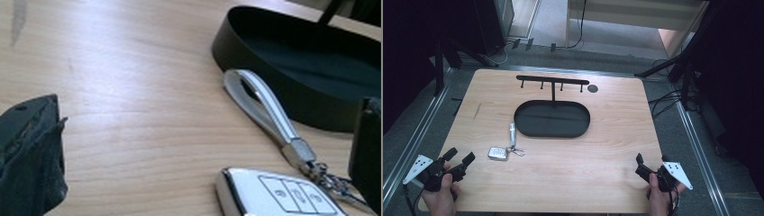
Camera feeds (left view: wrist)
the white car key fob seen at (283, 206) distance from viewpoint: 6.8 in
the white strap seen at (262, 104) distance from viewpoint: 9.9 in
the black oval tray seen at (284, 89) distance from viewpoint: 10.8 in
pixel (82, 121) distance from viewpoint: 7.5 in
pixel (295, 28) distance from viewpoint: 16.3 in
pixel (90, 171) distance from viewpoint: 6.5 in
